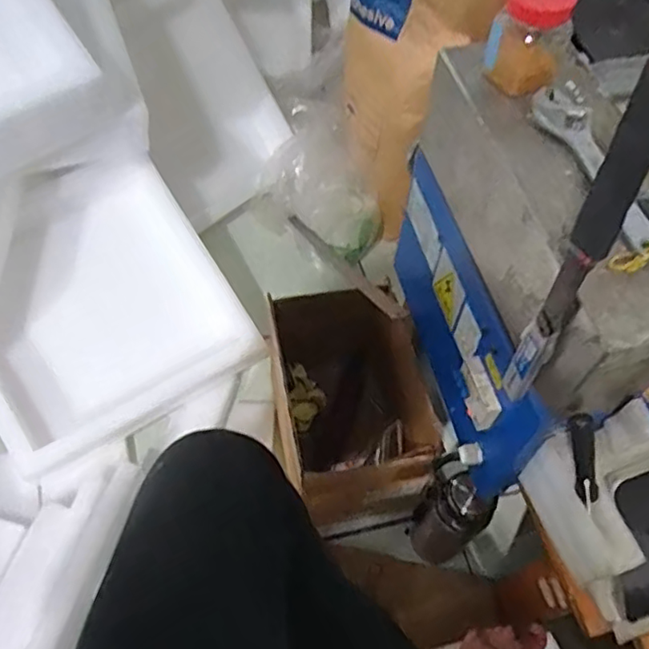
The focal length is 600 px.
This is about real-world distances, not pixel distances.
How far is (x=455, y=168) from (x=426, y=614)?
0.646 m

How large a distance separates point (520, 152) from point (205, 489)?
41.3cm

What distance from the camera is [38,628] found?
796 millimetres

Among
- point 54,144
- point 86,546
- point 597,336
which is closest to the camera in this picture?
point 597,336

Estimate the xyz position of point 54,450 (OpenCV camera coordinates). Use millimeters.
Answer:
(-415, 194, 902)

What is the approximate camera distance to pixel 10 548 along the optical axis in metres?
0.874

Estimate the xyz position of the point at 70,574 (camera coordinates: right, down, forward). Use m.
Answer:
(-0.366, 0.361, 0.839)

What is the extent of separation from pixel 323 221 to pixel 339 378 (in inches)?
15.26

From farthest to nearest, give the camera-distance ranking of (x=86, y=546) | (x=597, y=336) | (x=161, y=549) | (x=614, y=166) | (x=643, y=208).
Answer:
(x=86, y=546) → (x=161, y=549) → (x=643, y=208) → (x=597, y=336) → (x=614, y=166)

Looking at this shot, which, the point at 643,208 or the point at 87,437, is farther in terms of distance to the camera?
the point at 87,437

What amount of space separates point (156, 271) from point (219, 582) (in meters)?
0.641

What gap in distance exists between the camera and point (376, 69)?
115.6 centimetres

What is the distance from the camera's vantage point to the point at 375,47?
115.6 centimetres

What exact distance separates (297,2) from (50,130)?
91.2 centimetres

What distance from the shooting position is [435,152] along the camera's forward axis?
2.160 feet

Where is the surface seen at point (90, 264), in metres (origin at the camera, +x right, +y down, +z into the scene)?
(-0.402, -0.104, 1.031)

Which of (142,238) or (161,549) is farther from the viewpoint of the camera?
(142,238)

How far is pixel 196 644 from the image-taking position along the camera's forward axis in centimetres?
50.9

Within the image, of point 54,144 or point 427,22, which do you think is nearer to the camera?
point 54,144

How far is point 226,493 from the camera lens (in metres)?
0.564

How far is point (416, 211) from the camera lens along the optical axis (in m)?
0.735

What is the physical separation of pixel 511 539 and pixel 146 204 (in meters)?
0.831

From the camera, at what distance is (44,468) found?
2.994 ft
